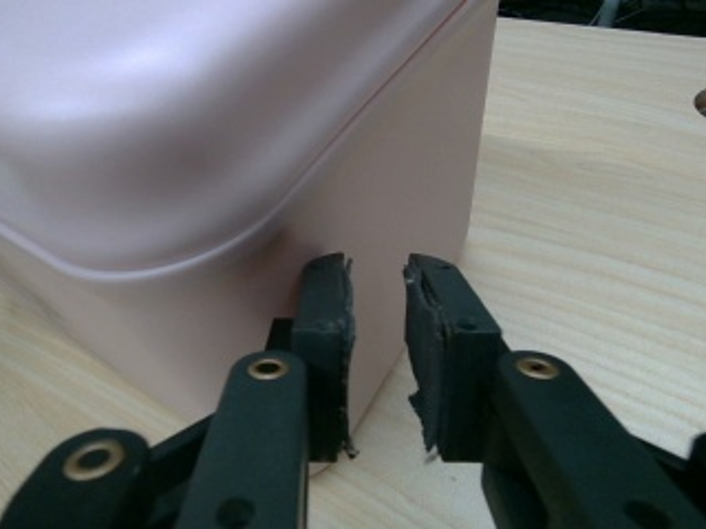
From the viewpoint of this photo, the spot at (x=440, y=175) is 16.7 centimetres away.
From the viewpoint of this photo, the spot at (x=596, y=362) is 19.2 centimetres away.
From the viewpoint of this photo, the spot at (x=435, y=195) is 17.0 centimetres away.
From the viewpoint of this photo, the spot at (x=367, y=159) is 9.6 centimetres away.
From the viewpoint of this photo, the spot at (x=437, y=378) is 7.9 centimetres away.
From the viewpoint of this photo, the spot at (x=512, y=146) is 28.5 centimetres away.
